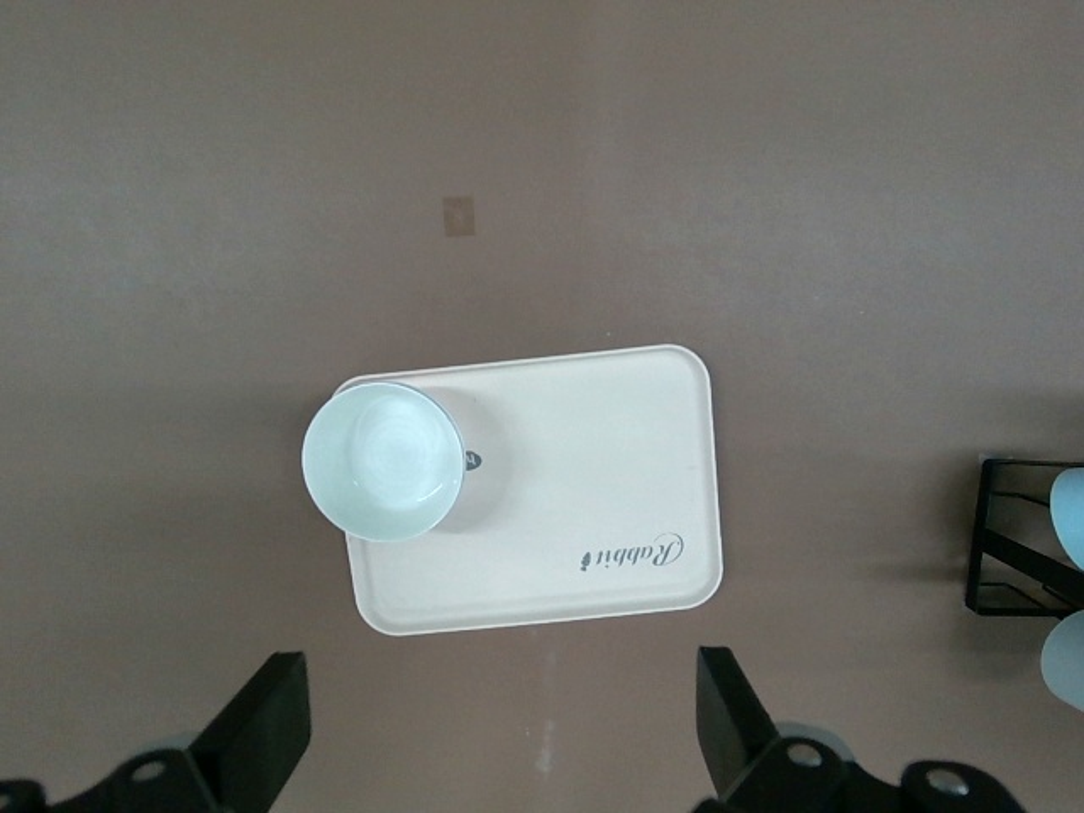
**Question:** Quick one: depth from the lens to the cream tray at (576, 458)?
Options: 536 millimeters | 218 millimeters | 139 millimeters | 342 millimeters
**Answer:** 536 millimeters

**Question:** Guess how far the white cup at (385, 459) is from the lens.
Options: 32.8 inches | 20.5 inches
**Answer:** 20.5 inches

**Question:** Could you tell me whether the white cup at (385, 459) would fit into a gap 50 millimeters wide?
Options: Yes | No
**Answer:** No

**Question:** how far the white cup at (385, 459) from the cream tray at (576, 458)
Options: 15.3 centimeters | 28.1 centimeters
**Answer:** 15.3 centimeters

